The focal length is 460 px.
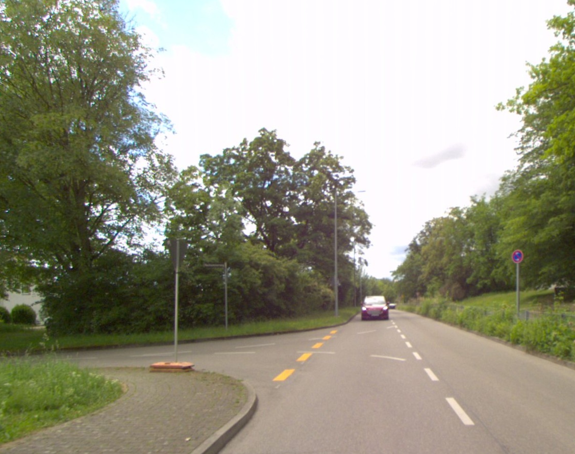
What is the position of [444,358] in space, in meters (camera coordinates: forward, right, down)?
(11.35, 4.12, 3.42)

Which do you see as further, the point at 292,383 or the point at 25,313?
the point at 25,313

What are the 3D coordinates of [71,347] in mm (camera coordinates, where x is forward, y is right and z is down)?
(20381, -8639, 5043)

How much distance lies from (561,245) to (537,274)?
9.27 ft

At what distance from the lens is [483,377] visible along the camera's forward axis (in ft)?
27.8

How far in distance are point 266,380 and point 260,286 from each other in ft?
44.8

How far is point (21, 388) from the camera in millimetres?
7169

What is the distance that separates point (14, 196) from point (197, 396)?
20065 mm

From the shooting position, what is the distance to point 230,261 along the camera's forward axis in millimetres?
24104

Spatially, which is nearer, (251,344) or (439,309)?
(251,344)

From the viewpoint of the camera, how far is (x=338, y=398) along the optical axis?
300 inches

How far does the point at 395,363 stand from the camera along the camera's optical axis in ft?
36.2

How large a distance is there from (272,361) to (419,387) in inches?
237

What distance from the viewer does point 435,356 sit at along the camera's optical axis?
11.9 m

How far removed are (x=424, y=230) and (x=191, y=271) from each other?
60164 mm

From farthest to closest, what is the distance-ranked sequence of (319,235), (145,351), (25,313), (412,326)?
(25,313) → (319,235) → (412,326) → (145,351)

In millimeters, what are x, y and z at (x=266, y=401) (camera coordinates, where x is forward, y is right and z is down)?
(7914, -360, 3017)

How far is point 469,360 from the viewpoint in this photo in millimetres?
10739

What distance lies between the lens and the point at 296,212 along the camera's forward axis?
3389 cm

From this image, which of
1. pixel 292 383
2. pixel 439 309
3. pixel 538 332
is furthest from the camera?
pixel 439 309

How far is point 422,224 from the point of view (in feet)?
255

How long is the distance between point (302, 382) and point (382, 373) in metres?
1.82

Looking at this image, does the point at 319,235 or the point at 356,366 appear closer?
the point at 356,366
